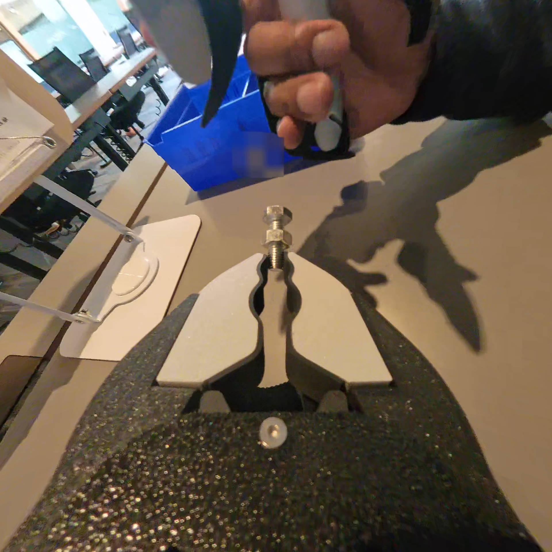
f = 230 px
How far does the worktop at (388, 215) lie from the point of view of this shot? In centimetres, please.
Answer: 23.9 centimetres.
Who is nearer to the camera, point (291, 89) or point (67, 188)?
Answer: Point (291, 89).
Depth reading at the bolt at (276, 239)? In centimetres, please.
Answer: 13.0 centimetres.
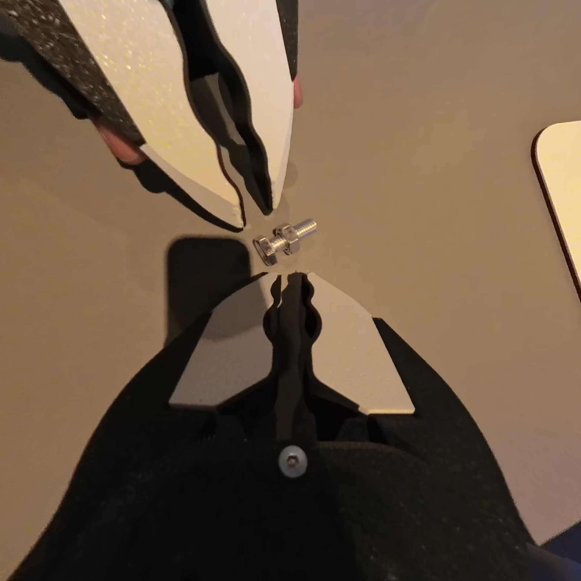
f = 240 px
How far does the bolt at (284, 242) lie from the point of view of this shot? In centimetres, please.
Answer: 14.1 centimetres.
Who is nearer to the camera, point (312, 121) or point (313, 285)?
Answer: Point (313, 285).
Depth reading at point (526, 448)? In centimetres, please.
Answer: 15.9 centimetres.
